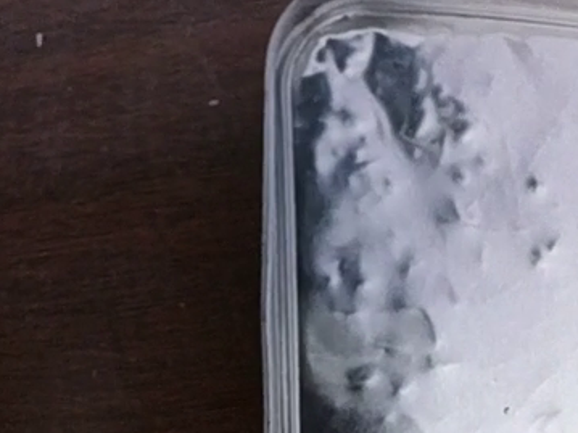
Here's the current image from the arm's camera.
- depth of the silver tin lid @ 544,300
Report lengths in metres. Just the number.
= 0.10
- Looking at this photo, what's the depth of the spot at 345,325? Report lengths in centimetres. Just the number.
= 10
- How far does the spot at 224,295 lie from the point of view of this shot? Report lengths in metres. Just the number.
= 0.10
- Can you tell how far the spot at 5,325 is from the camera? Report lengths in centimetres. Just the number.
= 9
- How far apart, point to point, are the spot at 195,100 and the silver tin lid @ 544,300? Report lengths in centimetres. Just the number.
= 8
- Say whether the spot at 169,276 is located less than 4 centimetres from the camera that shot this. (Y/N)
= N.
